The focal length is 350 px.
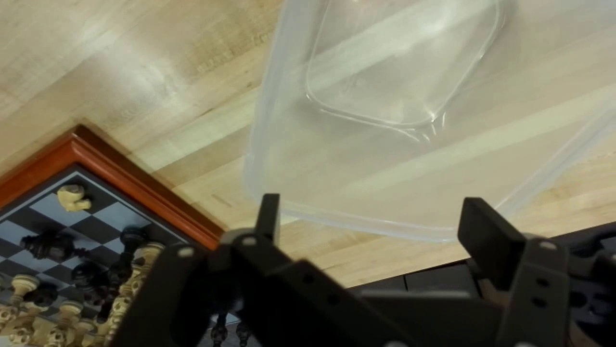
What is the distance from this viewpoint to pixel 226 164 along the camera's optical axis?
319mm

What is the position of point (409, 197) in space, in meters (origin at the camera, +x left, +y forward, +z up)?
(-0.102, 0.357, -0.025)

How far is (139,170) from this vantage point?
0.321 meters

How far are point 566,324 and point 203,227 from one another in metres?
0.335

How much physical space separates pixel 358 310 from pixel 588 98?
0.300 metres

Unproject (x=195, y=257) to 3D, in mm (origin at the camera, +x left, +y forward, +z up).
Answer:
(33, 104, -25)

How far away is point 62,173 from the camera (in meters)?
0.300

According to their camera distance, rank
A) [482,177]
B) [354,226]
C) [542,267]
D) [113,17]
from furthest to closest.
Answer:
[354,226] → [482,177] → [113,17] → [542,267]

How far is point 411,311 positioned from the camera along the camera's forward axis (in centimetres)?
8.9

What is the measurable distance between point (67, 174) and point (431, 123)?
30.9 centimetres

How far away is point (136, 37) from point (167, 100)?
49mm

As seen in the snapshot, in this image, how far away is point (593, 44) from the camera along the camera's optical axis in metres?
0.244

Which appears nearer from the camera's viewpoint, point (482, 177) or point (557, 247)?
point (557, 247)

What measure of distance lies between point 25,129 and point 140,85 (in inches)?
4.57

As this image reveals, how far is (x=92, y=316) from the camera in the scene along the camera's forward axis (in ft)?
1.536

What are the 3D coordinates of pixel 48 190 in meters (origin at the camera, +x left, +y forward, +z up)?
(0.230, 0.313, -0.015)

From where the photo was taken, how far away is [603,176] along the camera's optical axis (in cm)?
34.0

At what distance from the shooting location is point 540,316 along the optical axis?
7.8cm

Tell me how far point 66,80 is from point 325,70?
0.621ft

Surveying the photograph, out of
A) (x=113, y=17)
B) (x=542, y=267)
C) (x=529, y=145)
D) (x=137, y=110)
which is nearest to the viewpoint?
(x=542, y=267)

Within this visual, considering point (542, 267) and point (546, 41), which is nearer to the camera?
point (542, 267)

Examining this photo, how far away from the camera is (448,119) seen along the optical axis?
0.287 m

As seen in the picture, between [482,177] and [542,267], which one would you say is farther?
[482,177]
